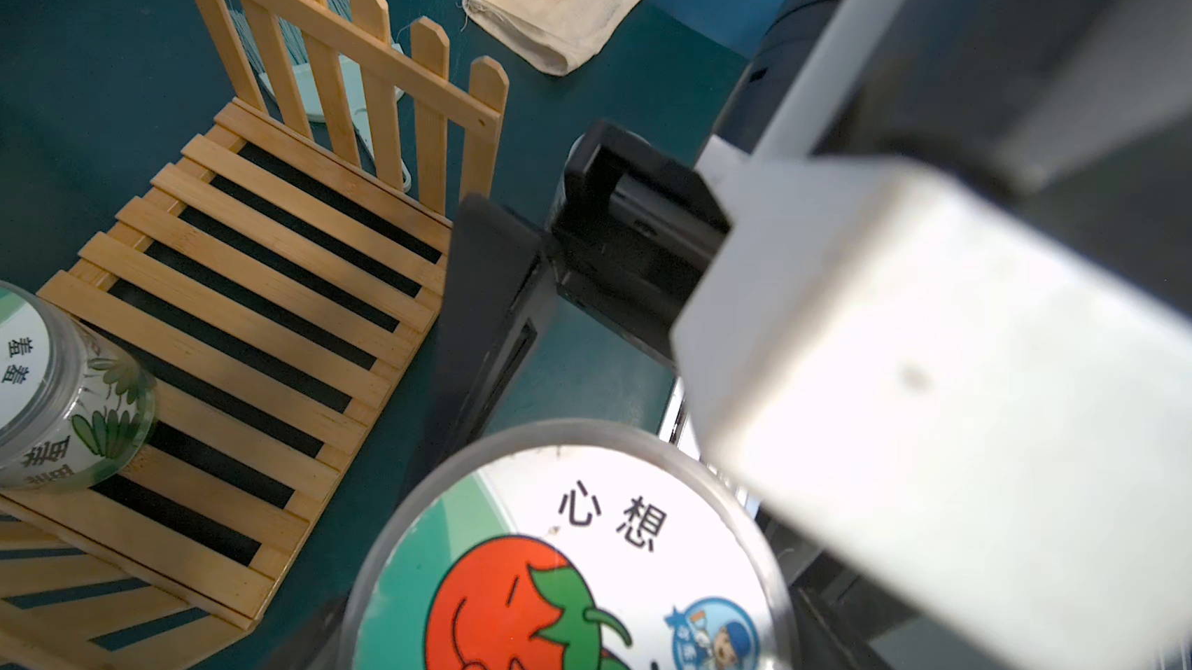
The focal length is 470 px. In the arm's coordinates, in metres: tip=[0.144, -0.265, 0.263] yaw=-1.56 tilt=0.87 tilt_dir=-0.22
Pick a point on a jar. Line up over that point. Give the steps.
Jar: at (33, 406)
Spot straight below the gripper: (572, 604)
Error right in the image ≈ -0.197 m
Error up in the image ≈ 0.061 m
Image right, in the arm's axes = (cos(yaw), sin(yaw)) = (cos(-1.56), sin(-1.56)) = (0.011, -1.000)
Image up, in the arm's axes = (-sin(yaw), cos(yaw)) = (1.000, 0.011)
Move = error right × image right + error up × image up = -0.197 × (0.011, -1.000) + 0.061 × (1.000, 0.011) = (0.059, 0.198) m
Goal = tip + move = (0.144, -0.265) + (0.059, 0.198) = (0.203, -0.067) m
Distance to move = √(0.059² + 0.198²) = 0.207 m
Lined up before moving (within 0.02 m)? 0.207 ≥ 0.02, so no
